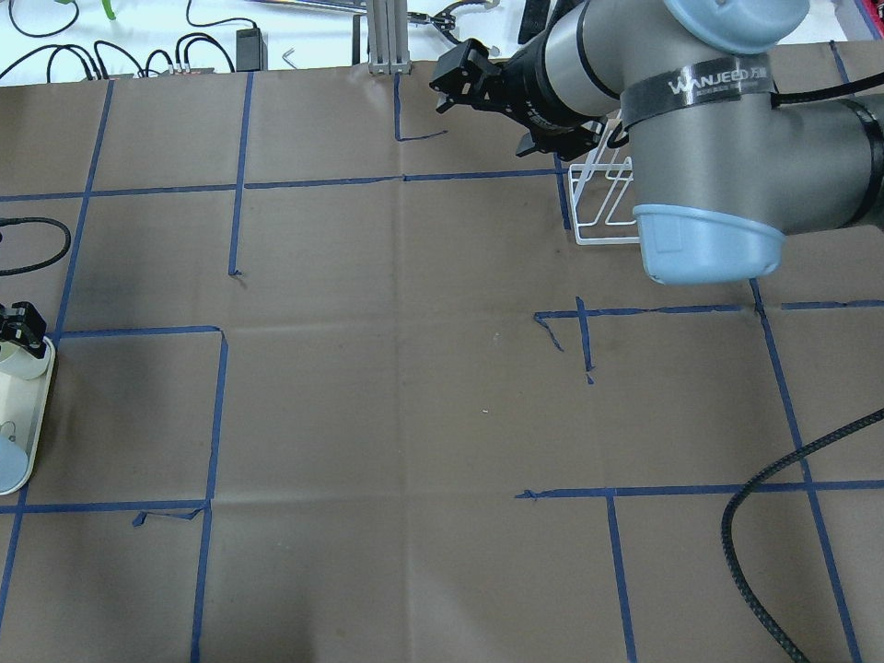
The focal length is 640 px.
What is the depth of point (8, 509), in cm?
80.5
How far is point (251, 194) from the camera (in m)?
0.986
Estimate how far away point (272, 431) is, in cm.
83.1
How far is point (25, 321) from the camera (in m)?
0.726
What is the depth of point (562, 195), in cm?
95.2
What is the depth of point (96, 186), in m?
1.005
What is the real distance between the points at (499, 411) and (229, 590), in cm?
39.3
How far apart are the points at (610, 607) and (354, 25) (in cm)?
107.6
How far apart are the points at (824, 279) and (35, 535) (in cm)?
108.1
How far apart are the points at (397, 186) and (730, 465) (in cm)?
59.0
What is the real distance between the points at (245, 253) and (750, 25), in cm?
73.7
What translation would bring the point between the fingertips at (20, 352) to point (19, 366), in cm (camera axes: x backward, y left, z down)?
-1.8, 1.2, 2.0
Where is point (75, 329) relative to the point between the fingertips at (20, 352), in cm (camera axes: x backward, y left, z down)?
-8.6, -2.9, -3.0
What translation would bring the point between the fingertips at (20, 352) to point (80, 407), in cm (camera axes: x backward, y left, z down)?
-4.1, -5.7, 7.5
